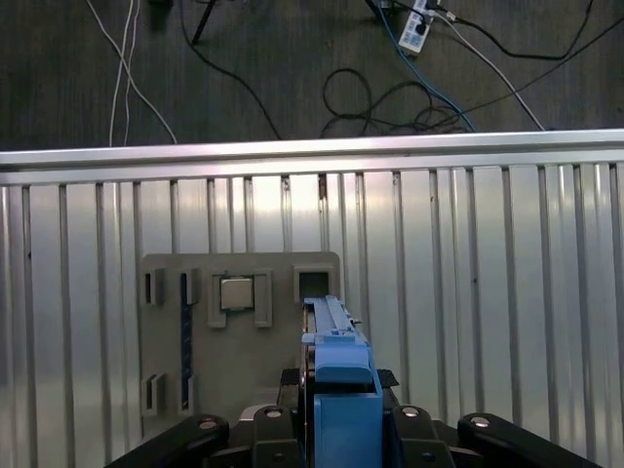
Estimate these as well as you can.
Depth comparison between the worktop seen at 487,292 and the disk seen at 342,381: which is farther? It's the worktop.
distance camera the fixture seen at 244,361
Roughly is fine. Roughly 16 inches from the viewpoint.
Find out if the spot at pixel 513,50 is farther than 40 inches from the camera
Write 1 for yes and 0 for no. 1
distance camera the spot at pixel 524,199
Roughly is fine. Approximately 17 inches.
